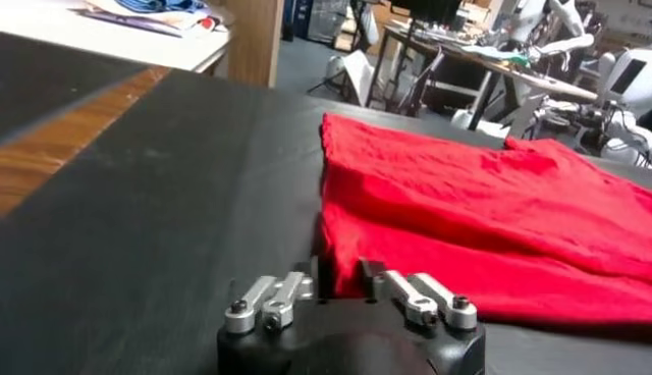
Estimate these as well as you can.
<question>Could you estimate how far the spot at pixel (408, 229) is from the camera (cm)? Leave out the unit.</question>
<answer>27.5</answer>
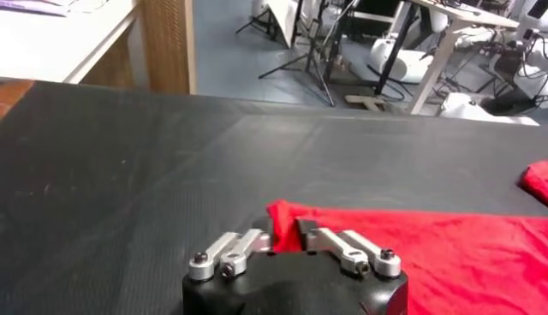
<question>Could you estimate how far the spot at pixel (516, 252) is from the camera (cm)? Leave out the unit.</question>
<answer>23.3</answer>
